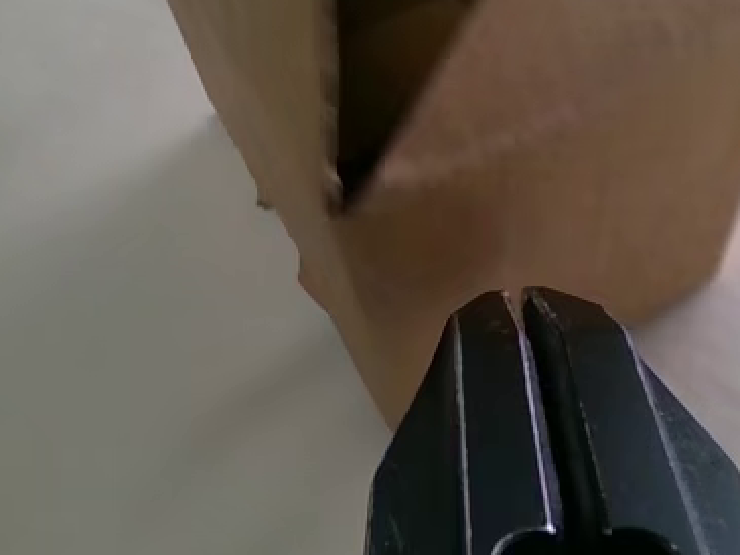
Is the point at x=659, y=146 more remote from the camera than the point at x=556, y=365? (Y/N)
Y.
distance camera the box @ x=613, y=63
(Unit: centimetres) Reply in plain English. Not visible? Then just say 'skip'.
The camera is 8.5 centimeters from the box @ x=613, y=63.
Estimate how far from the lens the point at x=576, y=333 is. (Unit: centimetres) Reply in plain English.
Its depth is about 8.1 centimeters.
